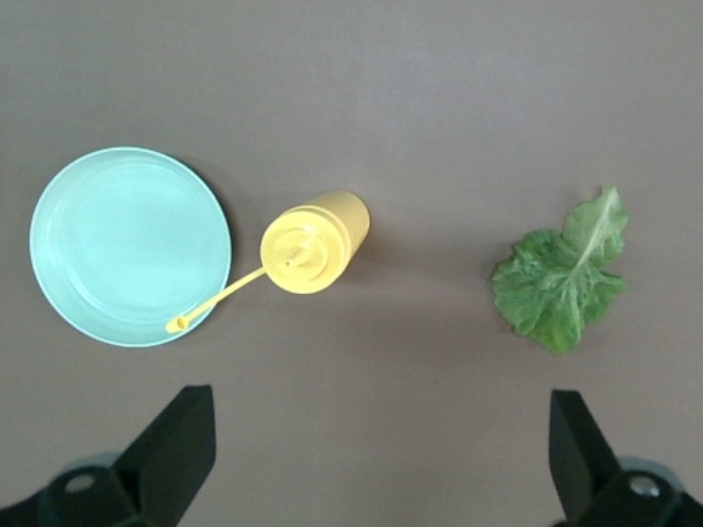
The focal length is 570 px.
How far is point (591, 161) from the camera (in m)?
0.57
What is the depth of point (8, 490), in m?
0.61
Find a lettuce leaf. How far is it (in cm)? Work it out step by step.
Location: (563, 275)
Endpoints: (514, 331), (623, 205)
Apparent size = sqrt((623 - 514)**2 + (331 - 205)**2) = 167 px
Real size ~ 16.7 cm
Depth = focal length * real size / apparent size = 570 * 16.7 / 167 = 57.0 cm
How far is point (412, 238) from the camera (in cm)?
57.8
